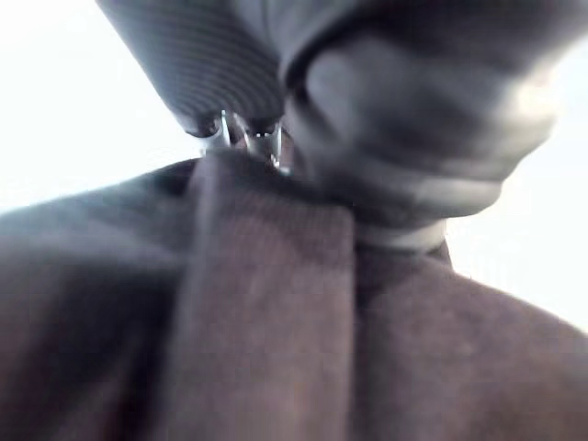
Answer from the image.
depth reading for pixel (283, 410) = 0.066 metres
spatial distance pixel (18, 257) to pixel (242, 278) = 0.052 metres
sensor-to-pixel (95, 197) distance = 0.083 metres
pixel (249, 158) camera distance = 0.074 metres
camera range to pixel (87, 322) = 0.064 metres
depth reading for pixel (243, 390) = 0.064 metres
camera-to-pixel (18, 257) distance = 0.064 metres
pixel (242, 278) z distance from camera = 0.065 metres
